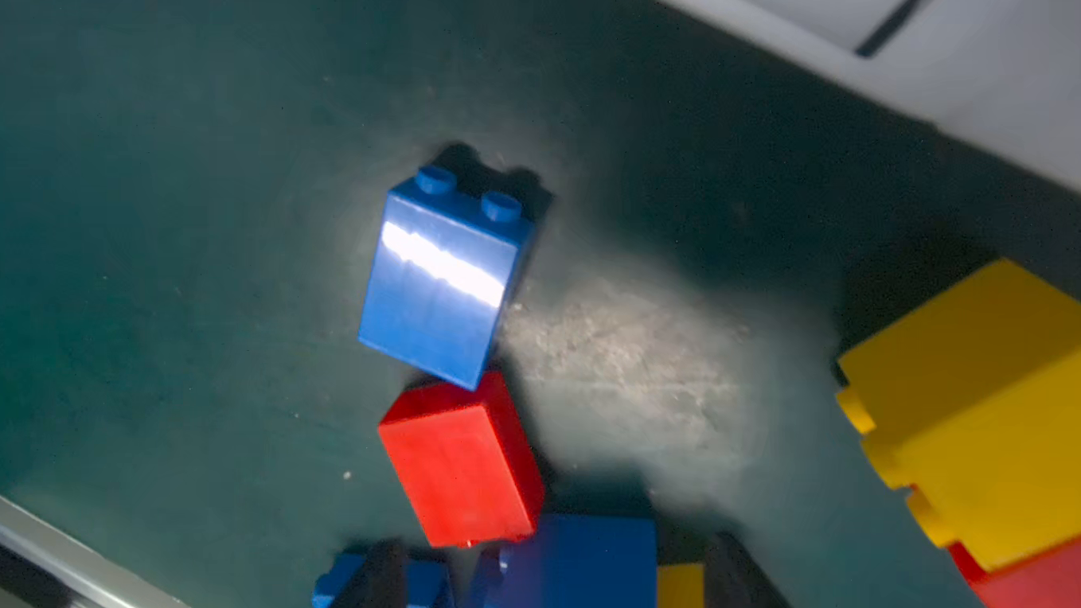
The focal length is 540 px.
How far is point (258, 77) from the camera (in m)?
0.130
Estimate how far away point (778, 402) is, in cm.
13.4
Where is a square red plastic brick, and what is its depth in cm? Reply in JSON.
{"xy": [452, 434], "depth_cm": 13.7}
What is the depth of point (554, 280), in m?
0.134
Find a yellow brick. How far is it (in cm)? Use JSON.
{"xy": [1009, 408], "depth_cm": 9.4}
